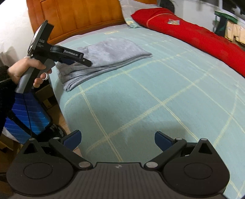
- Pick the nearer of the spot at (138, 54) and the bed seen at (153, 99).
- The bed seen at (153, 99) is nearer.
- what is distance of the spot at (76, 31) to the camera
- It's roughly 33.0 in from the lens.
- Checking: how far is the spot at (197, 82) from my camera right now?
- That's 13.2 in.
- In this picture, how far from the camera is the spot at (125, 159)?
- It's roughly 7.9 in from the lens.
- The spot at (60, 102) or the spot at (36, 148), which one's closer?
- Looks like the spot at (36, 148).
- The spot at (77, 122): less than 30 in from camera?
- Yes
